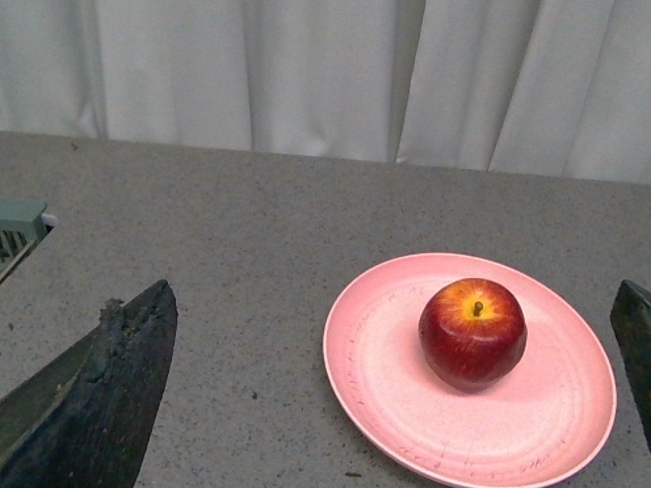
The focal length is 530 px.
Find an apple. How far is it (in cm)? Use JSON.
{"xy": [474, 331], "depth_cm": 37.4}
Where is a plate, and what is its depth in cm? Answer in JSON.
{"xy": [520, 436], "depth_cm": 38.2}
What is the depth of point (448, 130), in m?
0.692
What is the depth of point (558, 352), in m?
0.439
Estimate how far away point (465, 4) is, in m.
0.593
